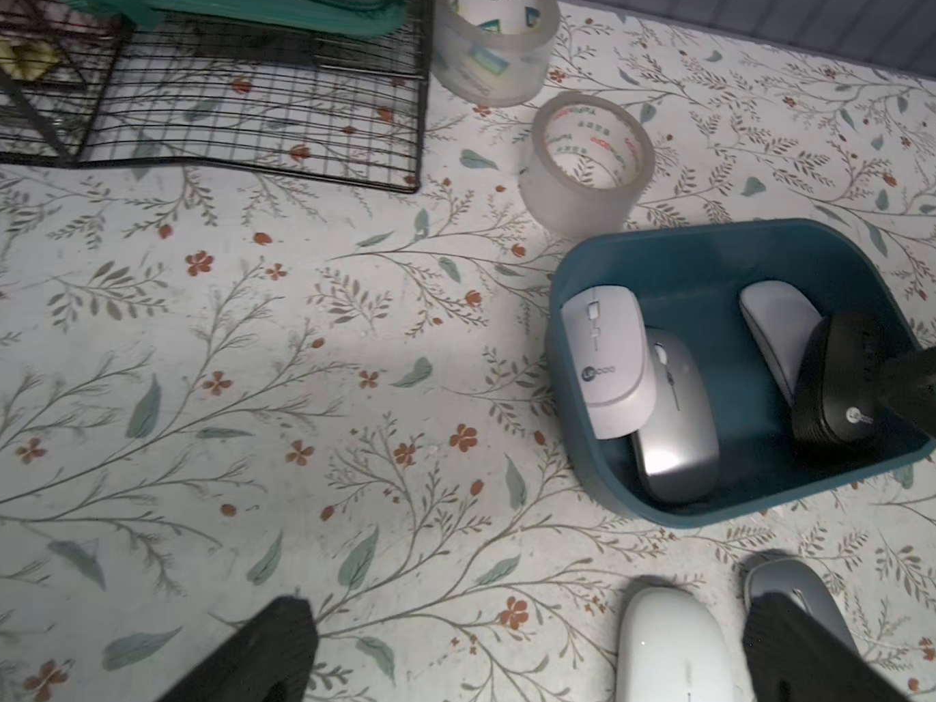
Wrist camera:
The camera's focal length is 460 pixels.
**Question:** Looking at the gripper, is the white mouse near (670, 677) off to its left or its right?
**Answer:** Right.

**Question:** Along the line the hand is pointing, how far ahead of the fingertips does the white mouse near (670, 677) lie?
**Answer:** 2.9 inches.

